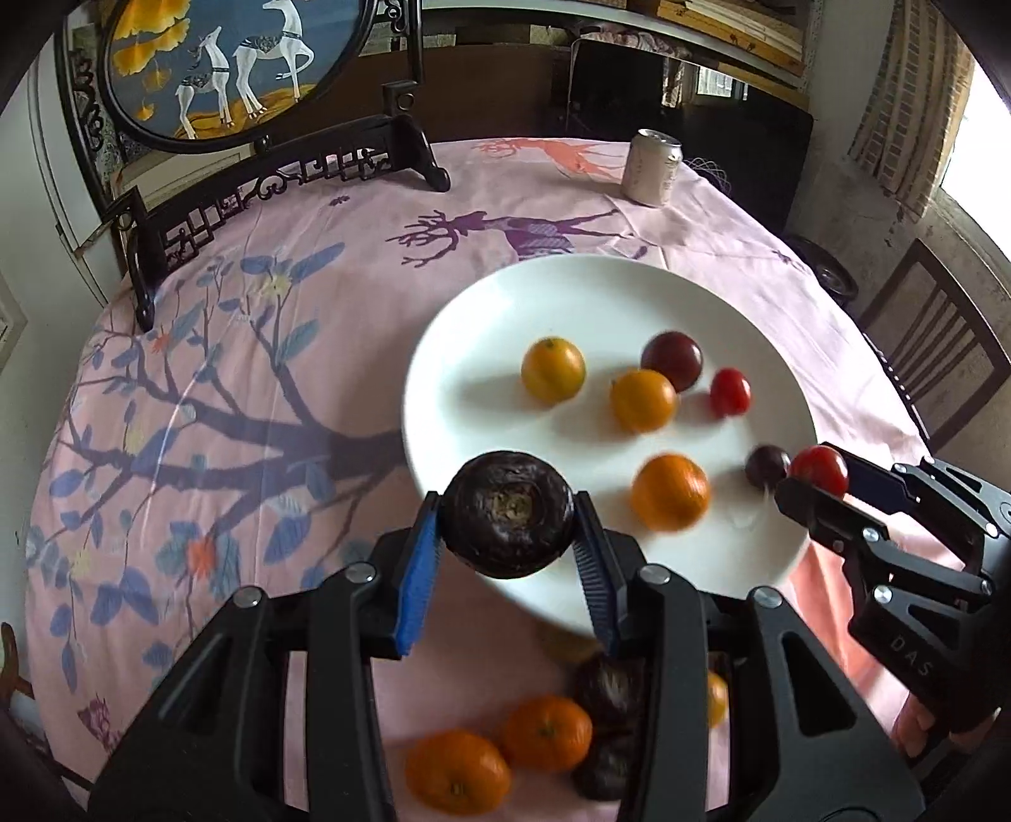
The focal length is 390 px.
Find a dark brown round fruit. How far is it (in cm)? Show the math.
Position in the image: (507, 506)
Edges: (438, 515), (573, 515)
Size in the image = 573 - 438 = 135 px
Actual size: about 4.0 cm
Depth = focal length * actual size / size in the image = 390 * 4.0 / 135 = 11.6 cm
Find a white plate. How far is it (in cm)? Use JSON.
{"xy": [468, 406], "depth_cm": 21.7}
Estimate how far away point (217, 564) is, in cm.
16.1
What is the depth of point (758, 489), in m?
0.195
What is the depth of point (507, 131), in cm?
90.2
